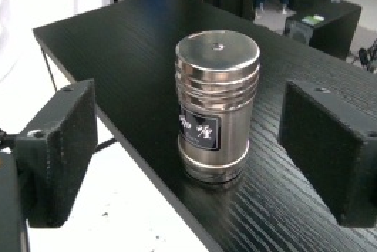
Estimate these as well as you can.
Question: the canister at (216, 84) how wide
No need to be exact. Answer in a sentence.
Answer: The span of the canister at (216, 84) from edge to edge is 35mm.

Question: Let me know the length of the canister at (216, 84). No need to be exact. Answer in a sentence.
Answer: From one end to the other, the canister at (216, 84) is roughly 86mm.

